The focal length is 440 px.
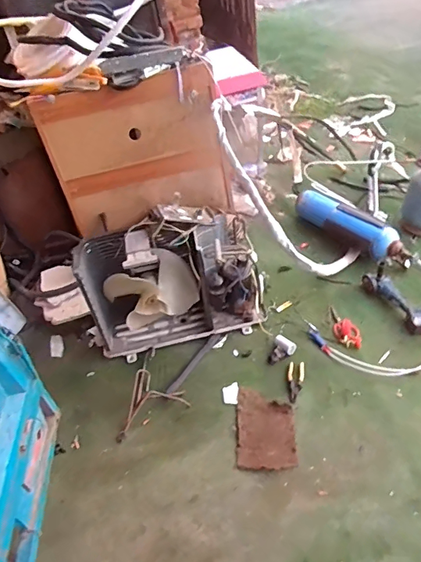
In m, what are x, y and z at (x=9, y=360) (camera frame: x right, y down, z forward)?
(-0.553, 0.219, 1.220)

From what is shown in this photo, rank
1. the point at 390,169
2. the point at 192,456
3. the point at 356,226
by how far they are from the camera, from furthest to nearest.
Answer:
the point at 390,169 → the point at 356,226 → the point at 192,456

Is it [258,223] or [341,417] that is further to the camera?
[258,223]

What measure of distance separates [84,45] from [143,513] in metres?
2.084

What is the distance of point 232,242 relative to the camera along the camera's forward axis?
1.968 meters

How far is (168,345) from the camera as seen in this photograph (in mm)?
2111

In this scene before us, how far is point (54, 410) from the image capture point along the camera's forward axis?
56.68 inches

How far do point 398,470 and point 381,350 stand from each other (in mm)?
565

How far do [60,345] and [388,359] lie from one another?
158.4 cm

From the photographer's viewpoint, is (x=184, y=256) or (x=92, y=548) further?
(x=184, y=256)

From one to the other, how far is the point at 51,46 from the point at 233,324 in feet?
5.368

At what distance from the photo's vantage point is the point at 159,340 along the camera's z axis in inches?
84.35

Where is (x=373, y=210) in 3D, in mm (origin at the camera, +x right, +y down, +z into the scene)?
(975, -424, 2667)

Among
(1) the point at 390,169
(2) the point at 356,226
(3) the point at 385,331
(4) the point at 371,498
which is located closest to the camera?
(4) the point at 371,498

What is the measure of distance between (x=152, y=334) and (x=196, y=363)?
0.289 meters

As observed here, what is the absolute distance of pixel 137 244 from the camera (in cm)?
179.9

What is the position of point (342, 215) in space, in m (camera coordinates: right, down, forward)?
(0.717, -0.354, 2.409)

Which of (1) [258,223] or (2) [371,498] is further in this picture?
(1) [258,223]

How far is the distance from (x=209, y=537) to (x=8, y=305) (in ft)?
5.285

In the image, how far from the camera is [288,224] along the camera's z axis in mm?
2578

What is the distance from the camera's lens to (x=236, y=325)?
83.67 inches

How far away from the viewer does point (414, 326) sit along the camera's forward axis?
1.943 metres

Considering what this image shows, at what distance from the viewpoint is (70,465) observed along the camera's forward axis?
1793 mm
